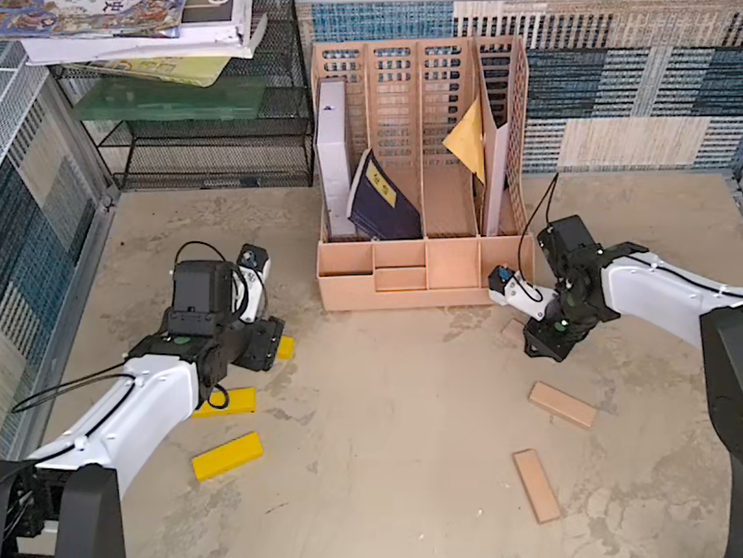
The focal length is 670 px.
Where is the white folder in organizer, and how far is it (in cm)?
(333, 131), 100.2 cm
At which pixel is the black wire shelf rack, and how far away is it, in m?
(248, 119), 0.959 m
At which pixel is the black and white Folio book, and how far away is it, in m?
(218, 23), 0.806 m
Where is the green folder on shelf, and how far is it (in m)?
(238, 98), 1.060 m
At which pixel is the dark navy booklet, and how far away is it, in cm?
(373, 192), 105.3 cm
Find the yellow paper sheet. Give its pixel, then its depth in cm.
(467, 138), 92.3 cm
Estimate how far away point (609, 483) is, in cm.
88.1
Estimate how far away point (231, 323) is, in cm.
79.2
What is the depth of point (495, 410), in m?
0.943
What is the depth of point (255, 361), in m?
0.833
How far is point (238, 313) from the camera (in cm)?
82.9
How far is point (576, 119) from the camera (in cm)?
118.3
